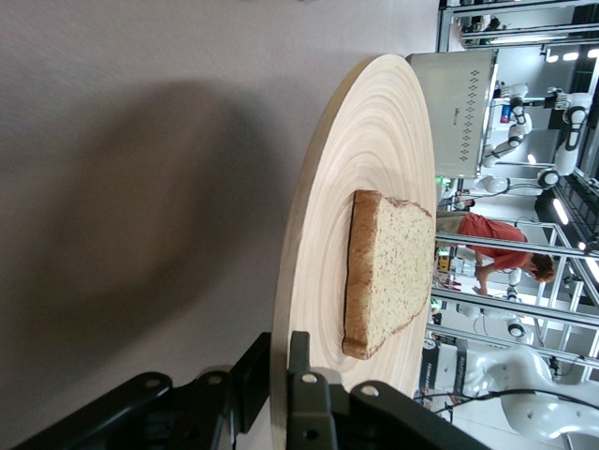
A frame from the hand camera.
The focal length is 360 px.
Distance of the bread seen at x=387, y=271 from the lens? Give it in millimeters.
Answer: The camera is 241 mm from the bread seen at x=387, y=271.
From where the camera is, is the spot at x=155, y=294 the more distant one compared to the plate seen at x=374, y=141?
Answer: no
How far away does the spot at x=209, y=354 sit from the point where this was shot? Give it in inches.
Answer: It's roughly 9.9 in from the lens.
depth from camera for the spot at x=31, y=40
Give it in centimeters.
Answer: It's about 13.0 cm away.
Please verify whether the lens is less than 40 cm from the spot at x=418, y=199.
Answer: yes
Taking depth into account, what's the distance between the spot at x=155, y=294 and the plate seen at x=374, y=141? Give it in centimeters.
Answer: 16.2 cm
